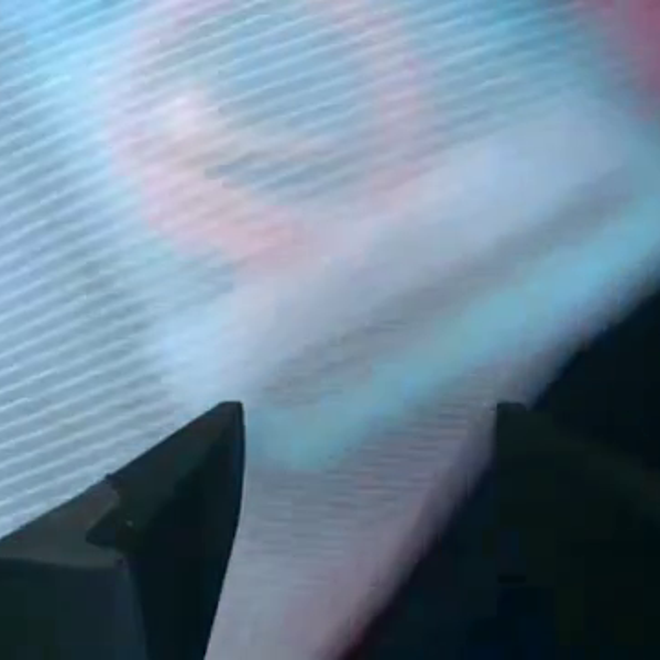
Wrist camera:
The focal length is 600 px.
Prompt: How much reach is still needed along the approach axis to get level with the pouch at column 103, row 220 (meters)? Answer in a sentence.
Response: Projected onto the approach axis, the distance from the fingertips to the pouch at column 103, row 220 comes to 0.049 meters.

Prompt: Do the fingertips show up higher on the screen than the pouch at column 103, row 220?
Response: No.

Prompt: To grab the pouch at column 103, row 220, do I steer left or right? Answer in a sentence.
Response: With respect to the fingers, the pouch at column 103, row 220 is located on the left.

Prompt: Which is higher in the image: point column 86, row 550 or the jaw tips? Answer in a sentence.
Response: In the image, the jaw tips appear higher than point column 86, row 550.

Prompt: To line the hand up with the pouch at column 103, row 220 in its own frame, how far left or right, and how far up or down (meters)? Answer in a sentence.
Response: The sideways and vertical offset from the gripper's axis to the pouch at column 103, row 220 is 0.062 meters to the left and 0.029 meters up.

